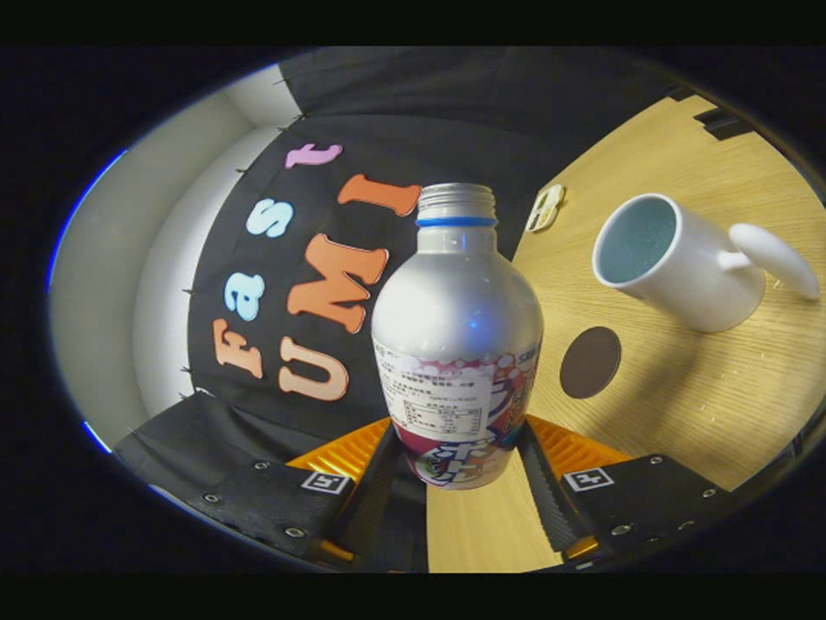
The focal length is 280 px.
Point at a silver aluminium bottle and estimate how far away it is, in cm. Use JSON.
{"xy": [456, 327], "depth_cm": 8.2}
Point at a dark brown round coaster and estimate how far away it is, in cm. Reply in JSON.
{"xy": [589, 362], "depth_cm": 21.5}
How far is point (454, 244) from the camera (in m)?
0.089
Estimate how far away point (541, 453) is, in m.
0.096
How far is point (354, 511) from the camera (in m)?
0.065
